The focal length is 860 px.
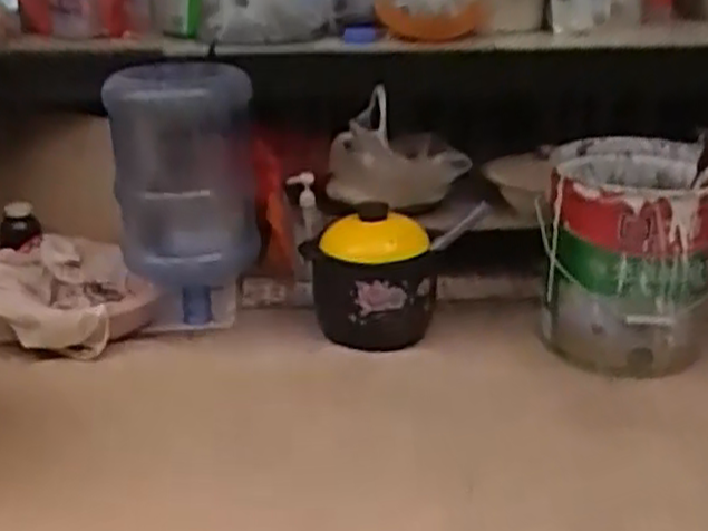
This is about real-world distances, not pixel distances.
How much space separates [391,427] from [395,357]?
189mm

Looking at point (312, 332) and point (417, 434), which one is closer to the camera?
point (417, 434)

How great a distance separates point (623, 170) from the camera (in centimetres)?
159.2

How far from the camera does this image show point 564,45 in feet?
5.60

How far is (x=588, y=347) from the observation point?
1.42m

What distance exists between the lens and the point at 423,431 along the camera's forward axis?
1.35 metres

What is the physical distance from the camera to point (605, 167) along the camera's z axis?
1.59 metres

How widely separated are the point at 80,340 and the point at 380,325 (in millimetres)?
539

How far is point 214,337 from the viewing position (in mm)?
1663

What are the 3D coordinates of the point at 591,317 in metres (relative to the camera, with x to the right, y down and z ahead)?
(0.388, 0.085, 1.422)

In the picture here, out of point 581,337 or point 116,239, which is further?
point 116,239

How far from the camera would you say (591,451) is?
1222mm

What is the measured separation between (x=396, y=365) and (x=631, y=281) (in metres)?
0.41

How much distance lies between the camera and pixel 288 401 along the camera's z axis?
1469 millimetres

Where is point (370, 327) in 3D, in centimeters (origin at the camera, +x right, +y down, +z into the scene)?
(2.9, 10.9, 151.0)

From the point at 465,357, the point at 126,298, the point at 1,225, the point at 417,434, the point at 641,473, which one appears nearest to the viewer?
the point at 641,473

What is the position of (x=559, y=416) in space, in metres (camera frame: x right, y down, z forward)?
(0.310, 0.229, 1.315)

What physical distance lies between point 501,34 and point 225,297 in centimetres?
77.3

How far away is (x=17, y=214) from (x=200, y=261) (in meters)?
0.54

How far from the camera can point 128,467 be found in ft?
3.96

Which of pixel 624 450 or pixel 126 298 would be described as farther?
pixel 126 298

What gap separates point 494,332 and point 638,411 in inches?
13.90

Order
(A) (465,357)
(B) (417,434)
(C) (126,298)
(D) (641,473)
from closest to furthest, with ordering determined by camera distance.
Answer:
(D) (641,473), (B) (417,434), (A) (465,357), (C) (126,298)
